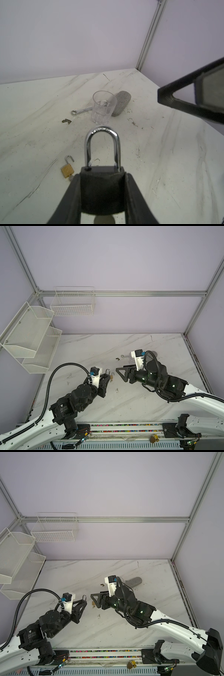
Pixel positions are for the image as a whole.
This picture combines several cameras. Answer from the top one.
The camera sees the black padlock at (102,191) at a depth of 0.09m.
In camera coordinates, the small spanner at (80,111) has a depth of 0.47m.
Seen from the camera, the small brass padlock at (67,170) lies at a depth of 0.31m.
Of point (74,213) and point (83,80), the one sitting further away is point (83,80).
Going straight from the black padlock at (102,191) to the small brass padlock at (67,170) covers 0.27m.
